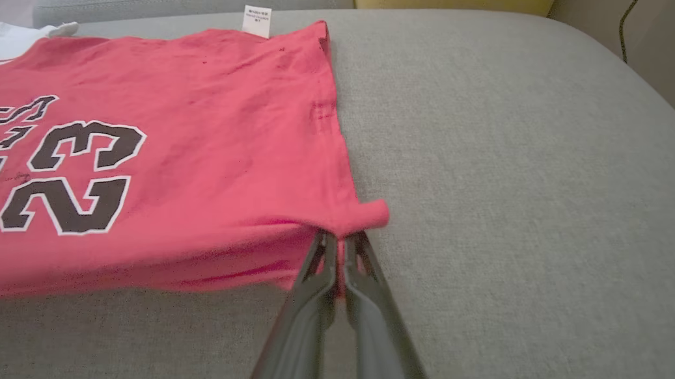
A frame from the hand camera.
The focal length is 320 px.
pixel x=217, y=174 ↔ the garment located at x=194, y=110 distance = 71 millimeters
depth of pixel x=668, y=64 = 403 millimeters
depth of the garment located at x=194, y=110 = 248 millimeters
more distant: pixel x=184, y=78 or pixel x=217, y=174 = pixel x=184, y=78
closer to viewer pixel x=235, y=294 vs pixel x=583, y=146 = pixel x=235, y=294
